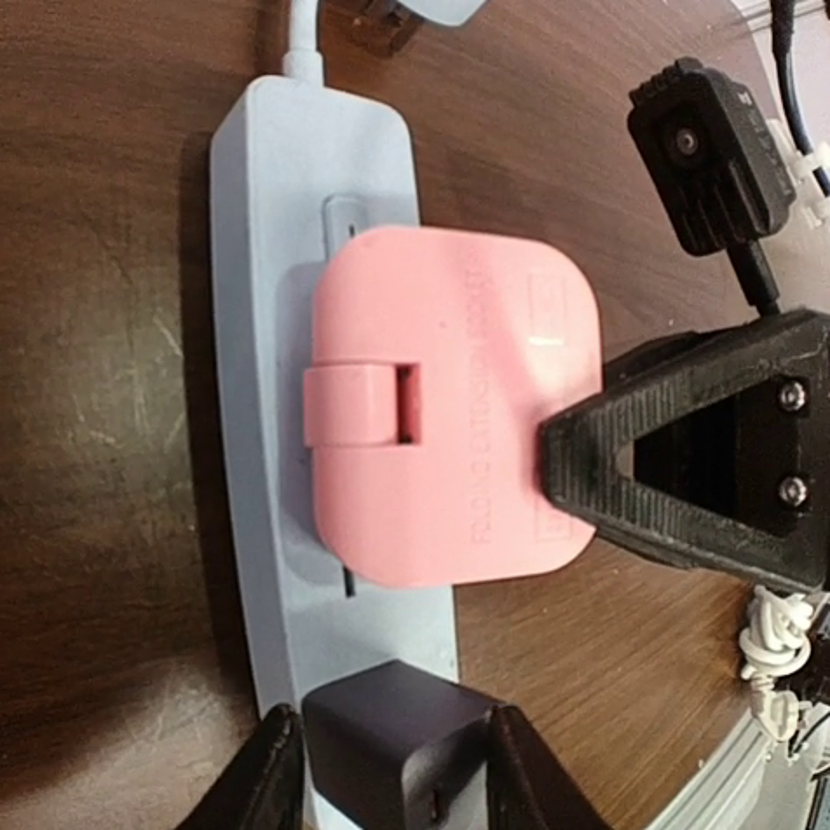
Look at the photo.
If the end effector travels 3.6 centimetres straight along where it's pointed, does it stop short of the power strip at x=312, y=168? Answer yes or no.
yes
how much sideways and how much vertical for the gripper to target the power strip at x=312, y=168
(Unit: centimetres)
1.8 centimetres to the left; 8.9 centimetres up
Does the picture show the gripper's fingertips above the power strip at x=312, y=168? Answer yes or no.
no
